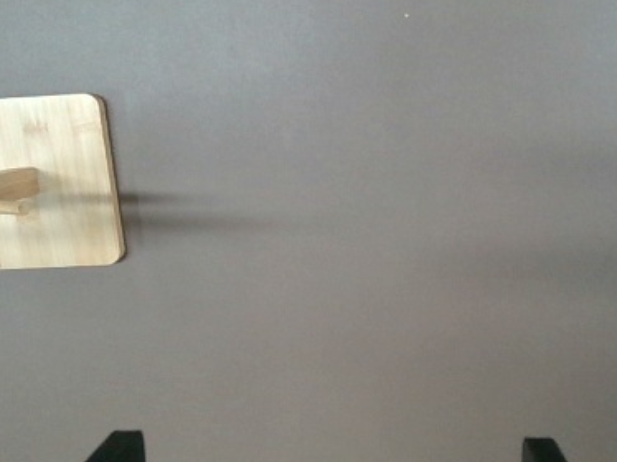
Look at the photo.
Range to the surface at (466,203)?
58.6 centimeters

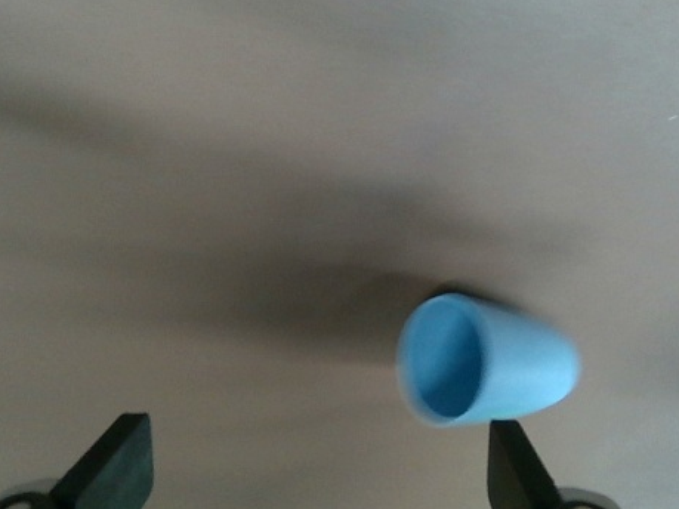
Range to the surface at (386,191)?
31.8 centimeters

